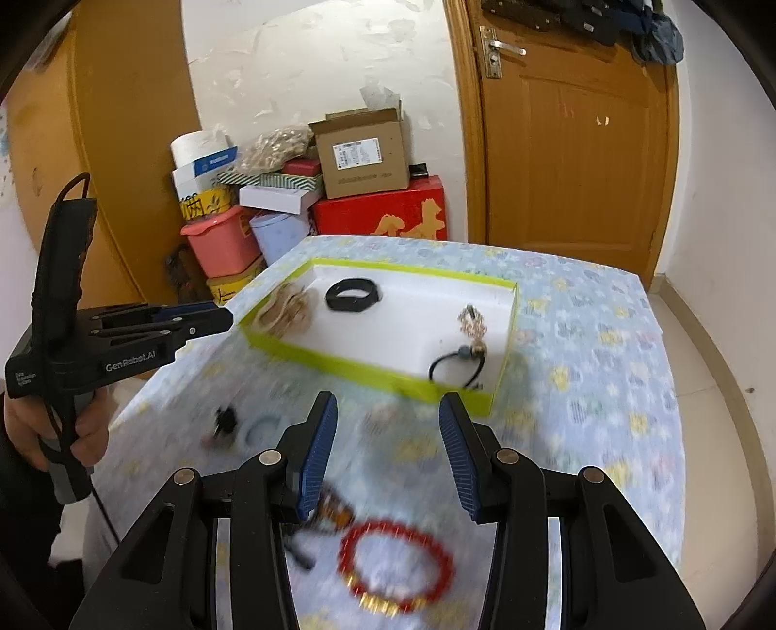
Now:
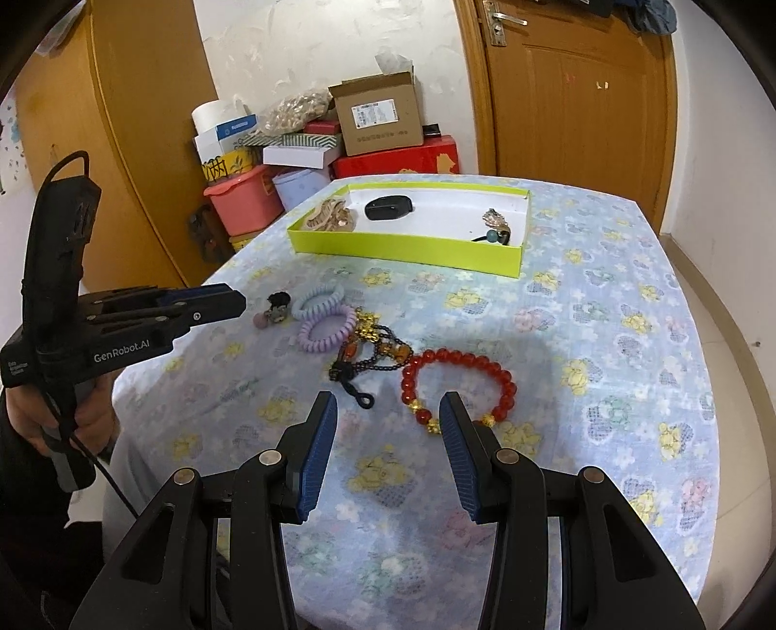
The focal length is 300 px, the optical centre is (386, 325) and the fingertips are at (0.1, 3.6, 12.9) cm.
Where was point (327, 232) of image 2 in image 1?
[275, 338]
